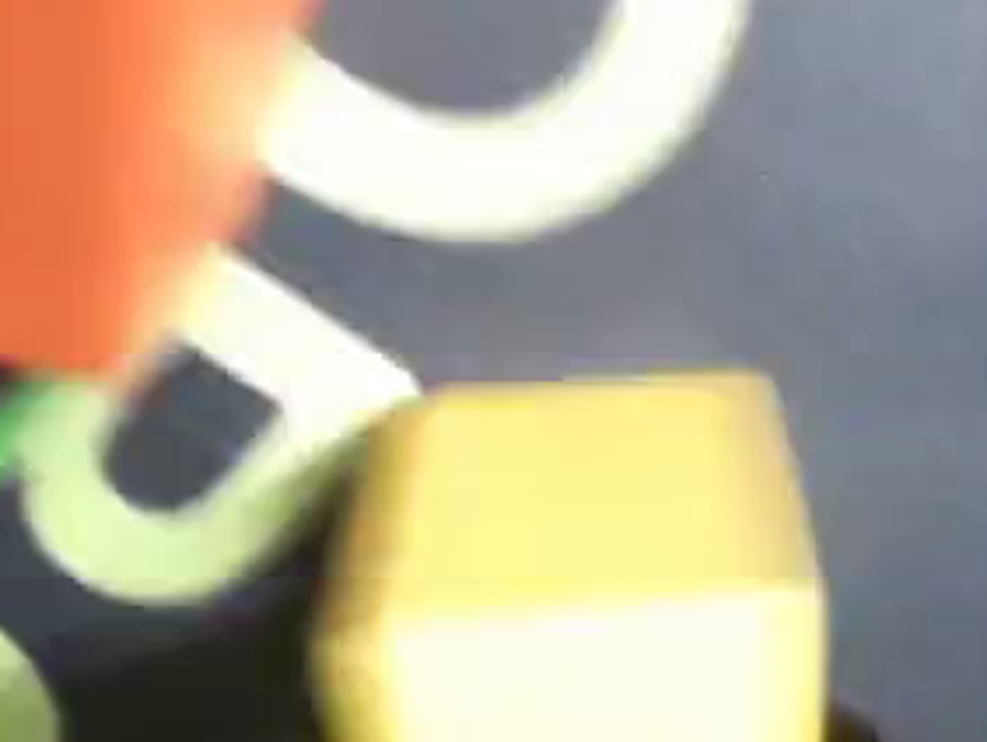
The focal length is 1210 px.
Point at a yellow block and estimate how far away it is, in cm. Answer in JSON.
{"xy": [572, 617], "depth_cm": 7.5}
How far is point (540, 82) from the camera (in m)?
0.09
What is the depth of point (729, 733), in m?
0.08
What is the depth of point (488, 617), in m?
0.07
